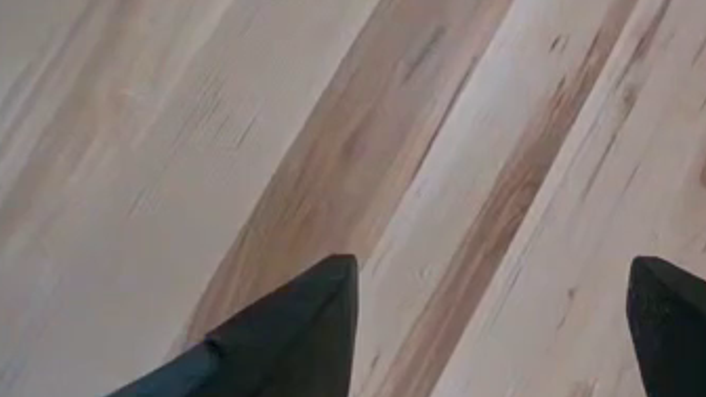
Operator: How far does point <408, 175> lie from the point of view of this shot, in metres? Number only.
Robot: 0.247
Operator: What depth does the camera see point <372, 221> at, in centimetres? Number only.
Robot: 24.5
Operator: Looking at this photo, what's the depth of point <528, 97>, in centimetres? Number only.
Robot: 25.2
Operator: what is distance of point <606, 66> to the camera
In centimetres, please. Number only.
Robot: 25.5
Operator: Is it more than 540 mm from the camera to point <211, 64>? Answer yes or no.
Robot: no
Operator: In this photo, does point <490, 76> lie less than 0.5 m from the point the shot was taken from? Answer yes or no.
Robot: yes
